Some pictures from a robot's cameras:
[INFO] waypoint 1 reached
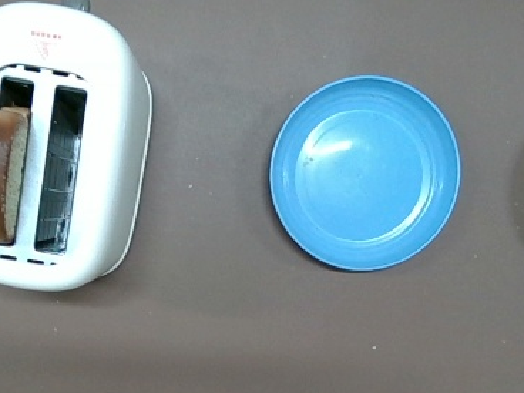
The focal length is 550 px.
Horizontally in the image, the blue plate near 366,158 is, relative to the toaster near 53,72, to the right.
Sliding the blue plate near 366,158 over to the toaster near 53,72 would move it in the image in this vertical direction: up.
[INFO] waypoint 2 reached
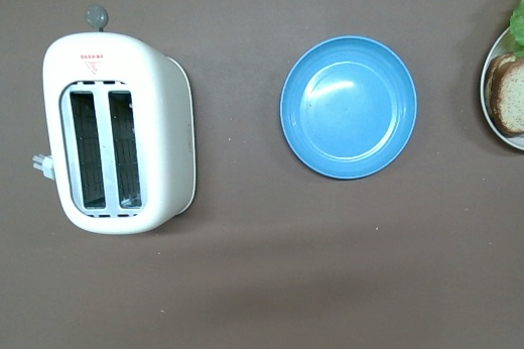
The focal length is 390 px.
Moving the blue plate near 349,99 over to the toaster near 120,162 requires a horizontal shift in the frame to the left.
